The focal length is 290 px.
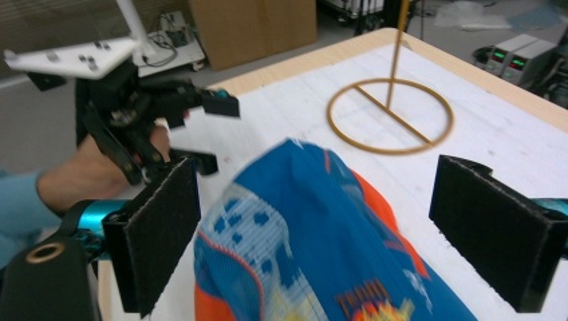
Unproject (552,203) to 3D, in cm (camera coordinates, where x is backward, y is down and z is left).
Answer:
(-7.0, 1.1, -6.5)

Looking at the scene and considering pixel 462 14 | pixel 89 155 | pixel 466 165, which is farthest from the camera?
pixel 462 14

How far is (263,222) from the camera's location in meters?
0.214

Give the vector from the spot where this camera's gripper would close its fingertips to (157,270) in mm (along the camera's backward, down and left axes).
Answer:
(40, 21, 40)

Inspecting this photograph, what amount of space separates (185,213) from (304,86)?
0.398 m

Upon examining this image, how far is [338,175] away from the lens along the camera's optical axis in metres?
0.227

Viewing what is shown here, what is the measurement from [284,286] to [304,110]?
0.285 m

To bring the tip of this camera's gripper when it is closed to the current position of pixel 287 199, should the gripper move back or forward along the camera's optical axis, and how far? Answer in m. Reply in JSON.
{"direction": "forward", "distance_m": 0.099}

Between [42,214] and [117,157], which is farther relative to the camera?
[42,214]

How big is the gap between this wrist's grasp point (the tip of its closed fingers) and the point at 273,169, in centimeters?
10.7

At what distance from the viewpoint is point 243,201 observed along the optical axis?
213 millimetres

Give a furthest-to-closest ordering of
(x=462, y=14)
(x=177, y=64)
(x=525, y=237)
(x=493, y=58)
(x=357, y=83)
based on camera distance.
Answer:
1. (x=462, y=14)
2. (x=177, y=64)
3. (x=493, y=58)
4. (x=357, y=83)
5. (x=525, y=237)

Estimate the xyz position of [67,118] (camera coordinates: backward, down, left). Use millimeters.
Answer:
(-1777, -256, 1330)

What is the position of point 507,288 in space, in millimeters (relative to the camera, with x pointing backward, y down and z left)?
(-71, 31, -55)

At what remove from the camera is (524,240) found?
2.55 inches

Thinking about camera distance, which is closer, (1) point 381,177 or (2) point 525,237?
(2) point 525,237

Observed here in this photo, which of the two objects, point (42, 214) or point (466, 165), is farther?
point (42, 214)

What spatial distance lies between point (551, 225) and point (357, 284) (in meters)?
0.130

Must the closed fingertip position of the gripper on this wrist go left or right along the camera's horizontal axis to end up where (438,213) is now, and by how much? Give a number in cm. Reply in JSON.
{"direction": "right", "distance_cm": 4.4}

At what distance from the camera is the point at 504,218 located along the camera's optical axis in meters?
0.070

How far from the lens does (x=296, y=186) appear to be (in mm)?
207

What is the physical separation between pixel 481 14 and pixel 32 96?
3.179m

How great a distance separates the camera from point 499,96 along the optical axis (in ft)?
1.358

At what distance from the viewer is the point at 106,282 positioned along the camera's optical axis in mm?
270

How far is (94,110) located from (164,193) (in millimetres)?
230

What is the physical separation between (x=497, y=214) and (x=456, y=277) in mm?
204

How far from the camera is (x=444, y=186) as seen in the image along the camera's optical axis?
0.096m
